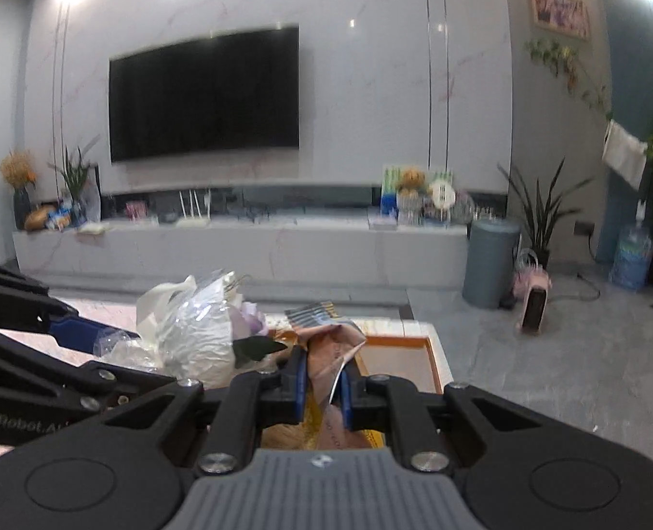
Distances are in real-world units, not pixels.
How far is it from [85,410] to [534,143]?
7.118 feet

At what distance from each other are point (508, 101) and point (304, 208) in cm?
130.2

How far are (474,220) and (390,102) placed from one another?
74.2 centimetres

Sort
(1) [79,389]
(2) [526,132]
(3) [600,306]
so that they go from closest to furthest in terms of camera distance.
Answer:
(1) [79,389], (3) [600,306], (2) [526,132]

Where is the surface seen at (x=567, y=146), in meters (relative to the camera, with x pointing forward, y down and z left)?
(1.683, -0.701, -1.402)

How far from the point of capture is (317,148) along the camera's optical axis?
6.025 feet

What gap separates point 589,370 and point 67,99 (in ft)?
10.630

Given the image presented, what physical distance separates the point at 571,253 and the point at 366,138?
1.461 meters

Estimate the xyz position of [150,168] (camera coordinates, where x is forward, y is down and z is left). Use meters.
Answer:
(1.930, -0.583, 1.053)

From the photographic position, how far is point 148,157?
1827 mm

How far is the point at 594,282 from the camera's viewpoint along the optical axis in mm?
1779

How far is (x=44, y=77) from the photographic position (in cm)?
176.9

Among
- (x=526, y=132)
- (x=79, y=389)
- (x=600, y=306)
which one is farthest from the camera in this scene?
(x=526, y=132)

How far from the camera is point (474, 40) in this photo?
1559mm

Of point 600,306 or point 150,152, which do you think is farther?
point 150,152

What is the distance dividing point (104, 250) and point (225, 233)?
32.59 inches

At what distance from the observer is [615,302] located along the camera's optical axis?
1527 millimetres

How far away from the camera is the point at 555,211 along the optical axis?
1.605 m

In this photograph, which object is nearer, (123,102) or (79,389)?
(79,389)

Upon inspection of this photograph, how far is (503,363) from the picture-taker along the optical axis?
1.147 m

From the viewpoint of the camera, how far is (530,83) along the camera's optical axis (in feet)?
5.282

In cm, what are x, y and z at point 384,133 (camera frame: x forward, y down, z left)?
(178.1, -68.7, -30.2)
